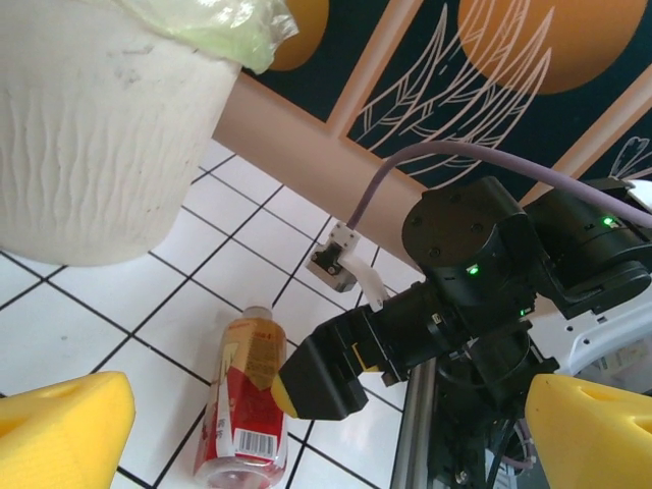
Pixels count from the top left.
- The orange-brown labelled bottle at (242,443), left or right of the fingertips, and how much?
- left: 6.3 centimetres
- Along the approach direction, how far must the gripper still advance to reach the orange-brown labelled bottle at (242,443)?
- approx. 13.5 centimetres
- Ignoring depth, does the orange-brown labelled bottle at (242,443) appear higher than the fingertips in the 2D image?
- no
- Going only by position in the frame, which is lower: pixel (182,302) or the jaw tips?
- the jaw tips
